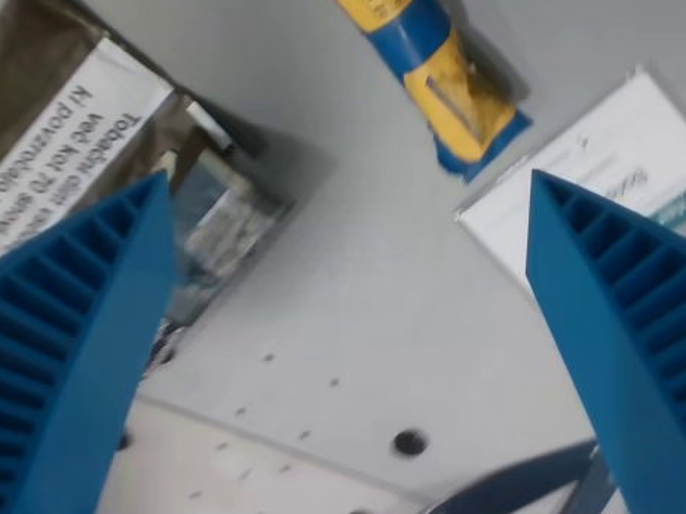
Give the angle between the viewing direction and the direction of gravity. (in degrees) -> 30
